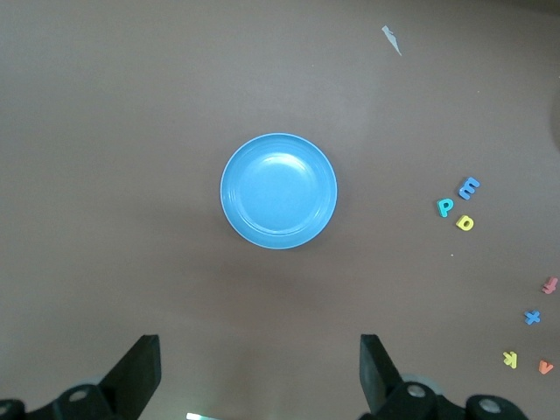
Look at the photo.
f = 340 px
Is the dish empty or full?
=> The dish is empty.
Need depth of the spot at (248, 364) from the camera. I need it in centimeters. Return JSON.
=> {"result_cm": 66.0}
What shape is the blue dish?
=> Round
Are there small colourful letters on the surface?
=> Yes, several small colourful letters lie on the right side.
